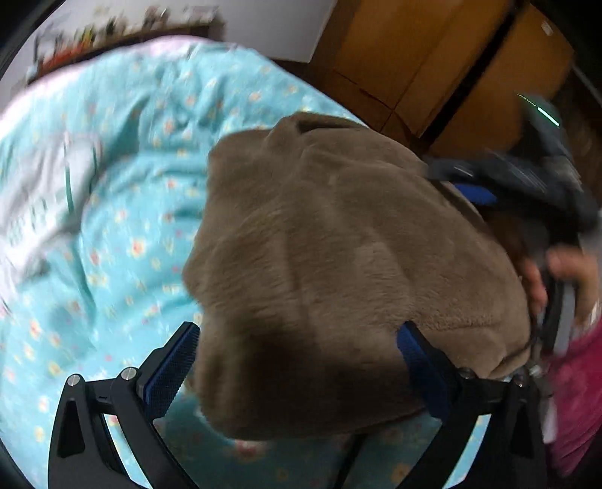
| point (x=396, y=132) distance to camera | 140.3cm. |
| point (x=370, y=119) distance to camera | 156.0cm. |
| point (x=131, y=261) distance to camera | 17.4cm. |
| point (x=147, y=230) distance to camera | 19.5cm. |
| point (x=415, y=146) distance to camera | 131.4cm. |
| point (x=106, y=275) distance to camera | 16.8cm. |
